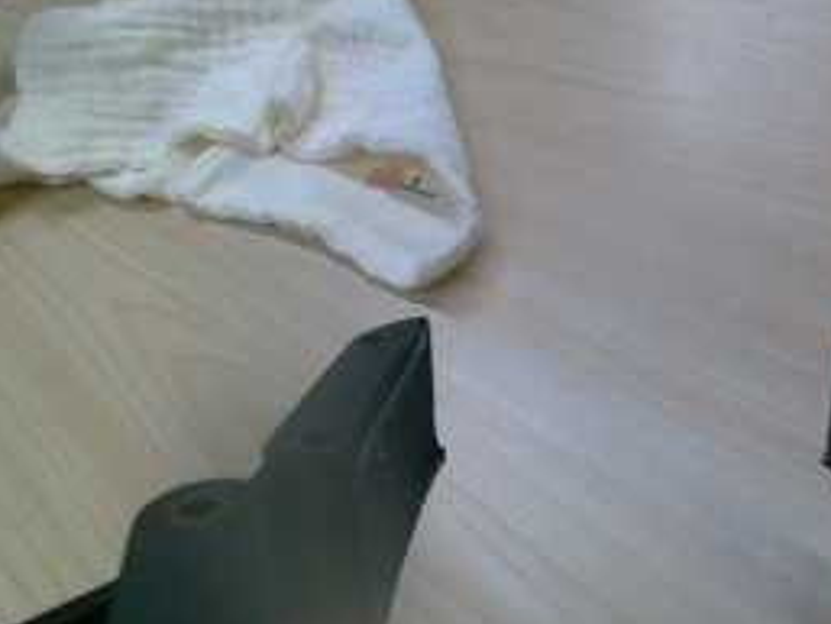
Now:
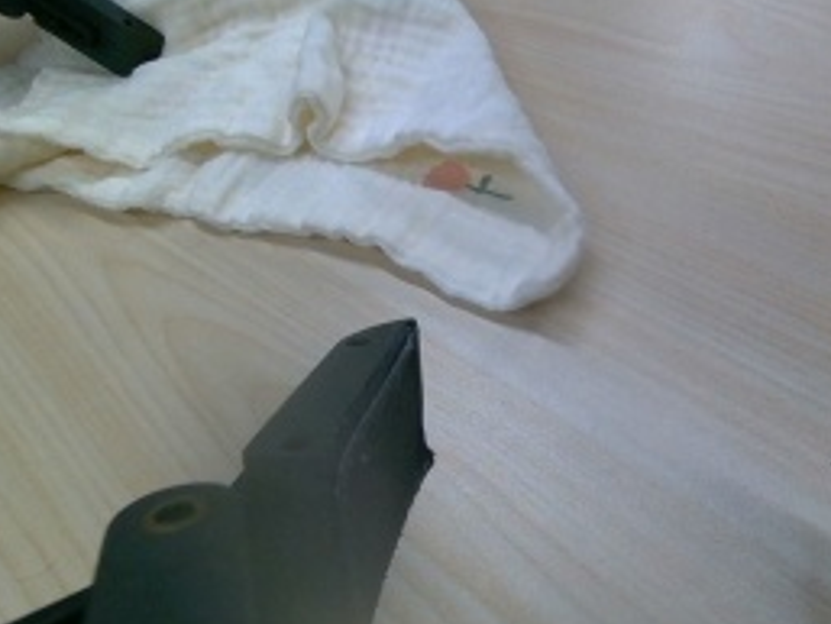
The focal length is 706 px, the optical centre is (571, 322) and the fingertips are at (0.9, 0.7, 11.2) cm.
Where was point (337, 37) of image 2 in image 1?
[315, 57]
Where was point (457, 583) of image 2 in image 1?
[447, 595]
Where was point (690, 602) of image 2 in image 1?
[667, 606]
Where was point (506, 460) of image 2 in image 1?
[494, 478]
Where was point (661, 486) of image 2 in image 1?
[639, 497]
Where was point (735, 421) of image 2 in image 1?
[709, 434]
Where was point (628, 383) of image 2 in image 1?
[607, 400]
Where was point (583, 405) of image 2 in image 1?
[566, 424]
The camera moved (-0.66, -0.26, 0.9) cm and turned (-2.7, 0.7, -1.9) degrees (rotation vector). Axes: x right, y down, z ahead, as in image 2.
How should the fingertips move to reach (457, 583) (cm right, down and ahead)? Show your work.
Same point in image 1: (447, 595)
Lens distortion: small
Without the rotation = (447, 595) rotated by (2.7, -0.7, 1.9) degrees = (432, 554)
Shift in y = 554 - 583 = -29 px
Pixels from centre = 554 - 322 = 232 px
Depth = (focal length × move down - pixels from centre × move ahead) / shift = (706 × (-0.26) - 232 × 0.9) / (-29) = (-183.56 - 208.8) / (-29) = -392.36 / (-29) = 13.5 cm
Right of the camera = (x - centre x) × depth / focal length = (457 - 571) × 13.5 / 706 = -2.2 cm
Down from the camera = (y - centre y) × depth / focal length = (583 - 322) × 13.5 / 706 = 5.0 cm
Offset = (right, down, depth) - fingertips = (-2.2, 5.0, 13.5) - (0.9, 0.7, 11.2) = (-3.1, 4.3, 2.3) cm
If I closed now, would that point be between the fingertips? no
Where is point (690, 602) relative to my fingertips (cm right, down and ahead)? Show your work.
Same point in image 1: (667, 606)
Lens distortion: small
Without the rotation = (667, 606) rotated by (2.7, -0.7, 1.9) degrees = (648, 570)
Shift in x = 648 - 690 = -42 px
Pixels from centre = 648 - 571 = 77 px
Depth = (focal length × move right - pixels from centre × move ahead) / shift = (706 × (-0.66) - 77 × 0.9) / (-42) = (-465.96 - 69.3) / (-42) = -535.26 / (-42) = 12.7 cm
Right of the camera = (x - centre x) × depth / focal length = (690 - 571) × 12.7 / 706 = 2.1 cm
Down from the camera = (y - centre y) × depth / focal length = (602 - 322) × 12.7 / 706 = 5.0 cm
Offset = (right, down, depth) - fingertips = (2.1, 5.0, 12.7) - (0.9, 0.7, 11.2) = (1.2, 4.3, 1.5) cm
If I closed now, would that point be between the fingertips? no
